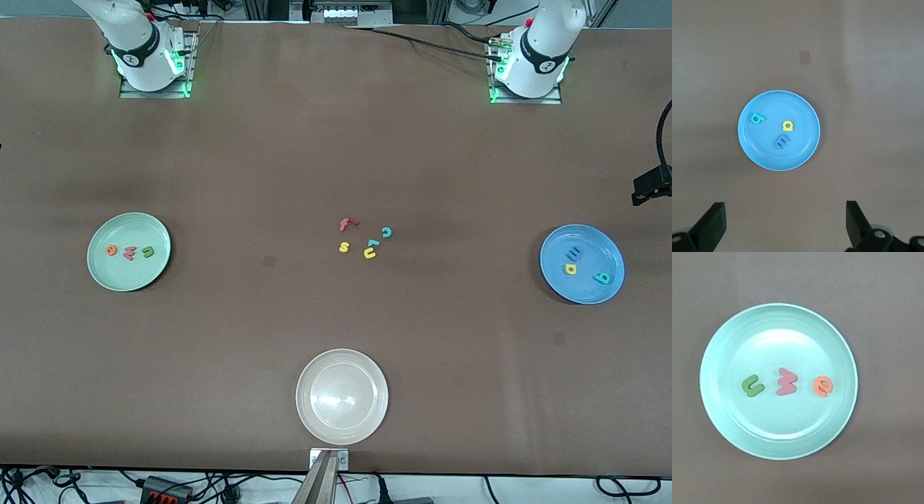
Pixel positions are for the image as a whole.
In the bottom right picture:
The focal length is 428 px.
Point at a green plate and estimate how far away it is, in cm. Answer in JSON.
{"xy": [779, 436], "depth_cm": 56.2}
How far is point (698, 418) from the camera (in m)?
0.569
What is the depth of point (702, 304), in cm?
54.7
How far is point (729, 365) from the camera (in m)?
0.550
